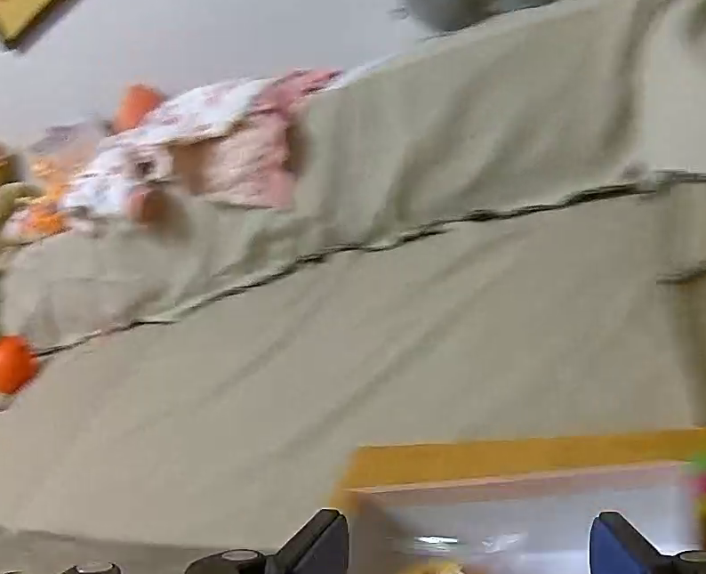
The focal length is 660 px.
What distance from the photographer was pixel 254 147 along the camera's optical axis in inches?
45.40

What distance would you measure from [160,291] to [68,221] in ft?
0.989

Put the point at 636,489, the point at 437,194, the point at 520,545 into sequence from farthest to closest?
the point at 437,194 > the point at 520,545 > the point at 636,489

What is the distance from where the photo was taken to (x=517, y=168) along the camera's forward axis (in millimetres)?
977

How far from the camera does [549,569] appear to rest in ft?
1.114

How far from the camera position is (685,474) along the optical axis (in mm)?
279

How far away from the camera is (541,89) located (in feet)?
2.998

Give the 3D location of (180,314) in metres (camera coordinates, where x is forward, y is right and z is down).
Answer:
(1.369, -0.366, 0.051)

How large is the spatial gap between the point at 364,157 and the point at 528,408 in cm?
61.5

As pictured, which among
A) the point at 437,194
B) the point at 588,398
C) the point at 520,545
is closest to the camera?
the point at 520,545

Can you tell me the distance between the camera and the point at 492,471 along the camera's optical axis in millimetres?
453

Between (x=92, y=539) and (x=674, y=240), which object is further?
(x=92, y=539)

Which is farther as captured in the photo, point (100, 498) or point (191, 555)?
point (100, 498)

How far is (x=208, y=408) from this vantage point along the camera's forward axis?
0.919 meters

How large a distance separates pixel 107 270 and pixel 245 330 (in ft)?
1.960

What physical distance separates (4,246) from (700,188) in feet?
6.023

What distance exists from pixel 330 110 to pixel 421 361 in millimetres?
525

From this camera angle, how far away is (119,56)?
146.9 cm

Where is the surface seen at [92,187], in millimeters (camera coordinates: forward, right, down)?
(1333, -560, -221)

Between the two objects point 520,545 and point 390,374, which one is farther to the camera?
point 390,374

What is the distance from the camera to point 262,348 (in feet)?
3.222

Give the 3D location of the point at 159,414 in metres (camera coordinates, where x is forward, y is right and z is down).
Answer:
(0.990, -0.305, 0.188)

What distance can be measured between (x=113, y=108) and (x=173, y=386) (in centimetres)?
85.3
